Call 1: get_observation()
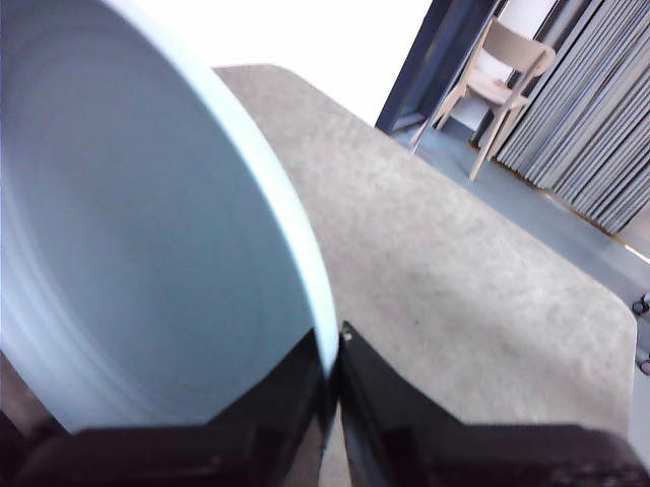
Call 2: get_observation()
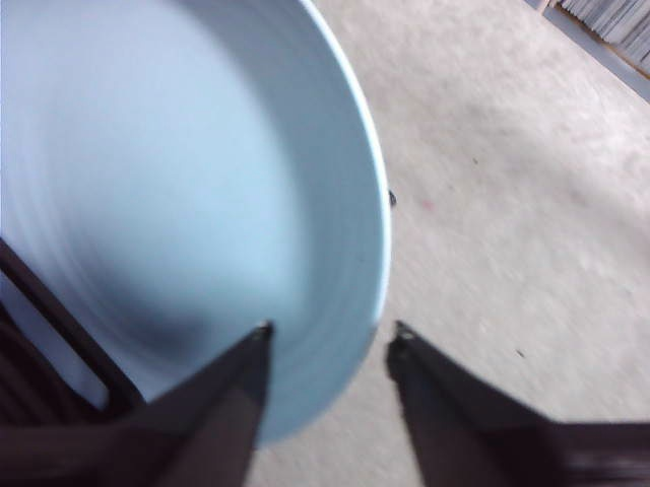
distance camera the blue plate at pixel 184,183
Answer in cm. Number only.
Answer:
17.2
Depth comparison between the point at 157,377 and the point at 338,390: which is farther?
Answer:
point at 157,377
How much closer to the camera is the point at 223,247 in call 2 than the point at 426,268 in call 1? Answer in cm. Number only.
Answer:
43.7
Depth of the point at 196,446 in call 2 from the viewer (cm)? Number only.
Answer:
7.7
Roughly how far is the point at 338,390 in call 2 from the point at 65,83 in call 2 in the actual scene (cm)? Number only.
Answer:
14.7
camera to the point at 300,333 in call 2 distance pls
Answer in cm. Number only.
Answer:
15.9
